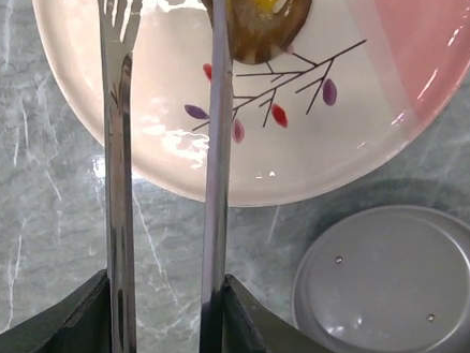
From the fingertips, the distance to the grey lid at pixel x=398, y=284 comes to 17.0 centimeters.
